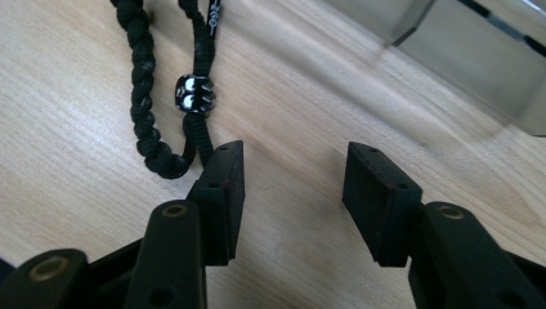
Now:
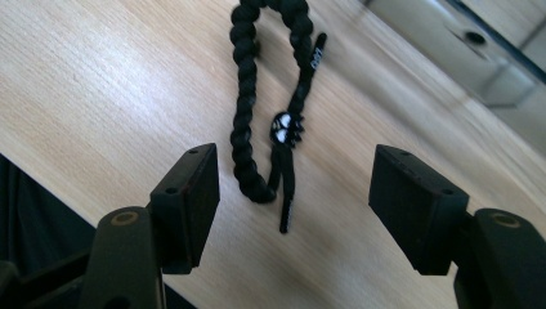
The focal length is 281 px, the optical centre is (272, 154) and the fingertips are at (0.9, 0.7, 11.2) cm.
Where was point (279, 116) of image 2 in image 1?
[183, 81]
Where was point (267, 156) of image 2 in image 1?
[178, 130]
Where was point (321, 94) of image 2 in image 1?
[228, 57]
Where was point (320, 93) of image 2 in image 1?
[227, 56]
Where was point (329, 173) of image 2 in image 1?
[248, 142]
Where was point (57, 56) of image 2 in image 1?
out of view
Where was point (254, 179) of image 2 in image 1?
[156, 148]
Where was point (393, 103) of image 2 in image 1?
[305, 60]
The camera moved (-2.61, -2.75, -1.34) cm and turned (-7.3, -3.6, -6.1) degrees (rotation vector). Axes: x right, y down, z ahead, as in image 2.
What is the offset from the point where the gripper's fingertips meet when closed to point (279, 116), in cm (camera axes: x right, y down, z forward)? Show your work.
Match in image 1: (183, 81)
Lens distortion: small
Corrected for the turn = (183, 81) rotated by (7.3, 3.6, 6.1) degrees = (209, 34)
Shift in y = 34 - 116 = -82 px
Pixels from centre = 34 - 154 = -120 px
Depth = (focal length * move down - pixels from centre * move ahead) / shift = (281 * (-2.75) - (-120) * (-1.34)) / (-82) = (-772.75 - 160.8) / (-82) = -933.55 / (-82) = 11.4 cm
Right of the camera = (x - centre x) * depth / focal length = (279 - 272) * 11.4 / 281 = 0.3 cm
Down from the camera = (y - centre y) * depth / focal length = (116 - 154) * 11.4 / 281 = -1.5 cm
From the fingertips = (right, down, depth) - fingertips = (0.3, -1.5, 11.4) - (0.9, 0.7, 11.2) = (-0.6, -2.2, 0.2) cm
Between the fingers? no
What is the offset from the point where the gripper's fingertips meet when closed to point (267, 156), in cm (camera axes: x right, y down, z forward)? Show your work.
Match in image 1: (178, 130)
Lens distortion: small
Corrected for the turn = (178, 130) rotated by (7.3, 3.6, 6.1) degrees = (200, 85)
Shift in y = 85 - 156 = -71 px
Pixels from centre = 85 - 154 = -69 px
Depth = (focal length * move down - pixels from centre * move ahead) / shift = (281 * (-2.75) - (-69) * (-1.34)) / (-71) = (-772.75 - 92.46) / (-71) = -865.21 / (-71) = 12.2 cm
Right of the camera = (x - centre x) * depth / focal length = (267 - 272) * 12.2 / 281 = -0.2 cm
Down from the camera = (y - centre y) * depth / focal length = (156 - 154) * 12.2 / 281 = 0.1 cm
From the fingertips = (right, down, depth) - fingertips = (-0.2, 0.1, 12.2) - (0.9, 0.7, 11.2) = (-1.1, -0.6, 1.0) cm
Between the fingers? maybe
